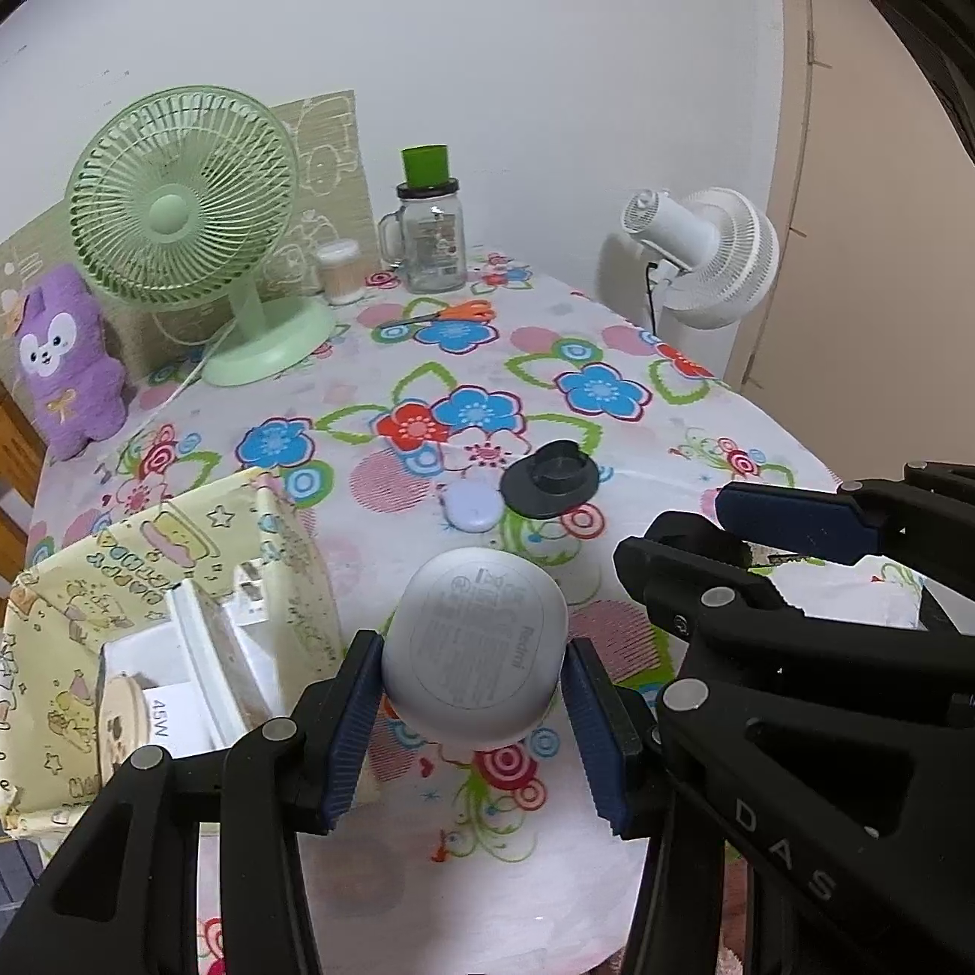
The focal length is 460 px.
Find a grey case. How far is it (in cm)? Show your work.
Position in the image: (477, 661)
Endpoints: (454, 746), (494, 549)
Apparent size = √((494 - 454)² + (746 - 549)²) = 201 px
True size ≈ 5.0 cm
Depth = focal length · true size / apparent size = 460 · 5.0 / 201 = 11.4 cm
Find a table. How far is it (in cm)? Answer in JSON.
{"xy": [616, 886], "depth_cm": 16.6}
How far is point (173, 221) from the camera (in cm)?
24.6
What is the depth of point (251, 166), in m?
0.249
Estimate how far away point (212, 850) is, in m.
0.178
